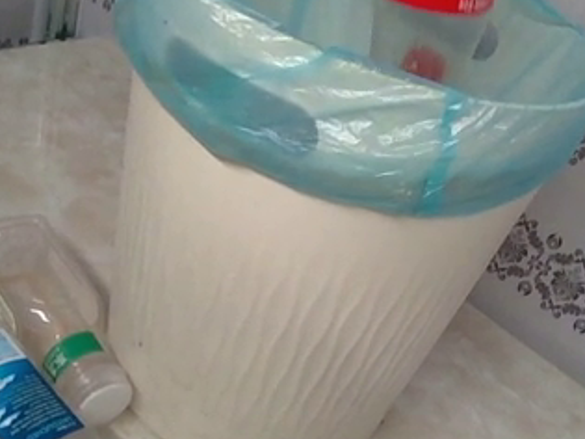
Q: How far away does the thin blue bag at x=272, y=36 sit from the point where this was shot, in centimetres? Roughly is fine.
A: Somewhere near 30 centimetres.
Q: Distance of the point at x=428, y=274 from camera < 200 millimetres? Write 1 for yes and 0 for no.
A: 0
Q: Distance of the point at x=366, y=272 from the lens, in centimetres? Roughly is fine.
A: Depth: 36 centimetres.
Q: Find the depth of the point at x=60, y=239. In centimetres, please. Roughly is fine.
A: Close to 61 centimetres.
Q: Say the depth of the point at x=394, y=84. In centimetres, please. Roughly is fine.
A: Around 30 centimetres.
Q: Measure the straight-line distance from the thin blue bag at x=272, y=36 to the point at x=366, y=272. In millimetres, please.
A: Estimated: 128 millimetres.
